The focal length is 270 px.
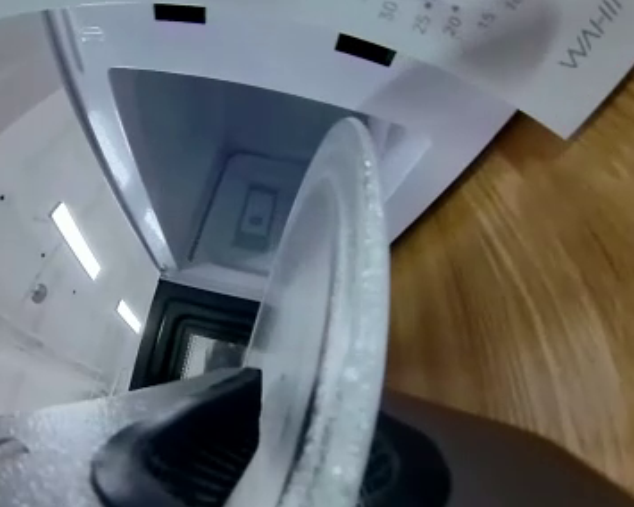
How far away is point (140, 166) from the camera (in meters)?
0.161

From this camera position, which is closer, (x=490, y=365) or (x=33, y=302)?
(x=490, y=365)

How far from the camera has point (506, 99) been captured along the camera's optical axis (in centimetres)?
10.1

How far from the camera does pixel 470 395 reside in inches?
4.99

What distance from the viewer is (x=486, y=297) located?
13.5 centimetres

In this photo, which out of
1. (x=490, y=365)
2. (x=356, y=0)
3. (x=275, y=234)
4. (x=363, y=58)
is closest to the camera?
(x=356, y=0)

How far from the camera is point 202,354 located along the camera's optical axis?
12.99 inches

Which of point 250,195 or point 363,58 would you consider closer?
point 363,58

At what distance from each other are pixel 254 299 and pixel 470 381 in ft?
0.904

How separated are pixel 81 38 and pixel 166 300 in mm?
311

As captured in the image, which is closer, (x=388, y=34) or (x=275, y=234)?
(x=388, y=34)

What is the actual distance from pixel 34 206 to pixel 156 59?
3.719 metres

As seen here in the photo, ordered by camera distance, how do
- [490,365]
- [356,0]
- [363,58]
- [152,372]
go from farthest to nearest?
[152,372], [490,365], [363,58], [356,0]

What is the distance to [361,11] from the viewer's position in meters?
0.076

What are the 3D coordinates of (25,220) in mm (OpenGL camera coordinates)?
(-3225, 324, -1974)

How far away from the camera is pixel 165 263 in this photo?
29.8 cm

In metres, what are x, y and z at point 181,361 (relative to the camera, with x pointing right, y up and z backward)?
(-0.176, -0.147, -0.318)

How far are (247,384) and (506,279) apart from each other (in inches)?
5.07

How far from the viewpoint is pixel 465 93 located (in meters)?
0.103

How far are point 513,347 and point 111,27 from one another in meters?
0.233

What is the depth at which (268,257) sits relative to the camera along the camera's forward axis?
1.272 feet

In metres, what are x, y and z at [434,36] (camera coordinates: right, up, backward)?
(0.047, 0.080, -0.082)

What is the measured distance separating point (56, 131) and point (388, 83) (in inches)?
152.66
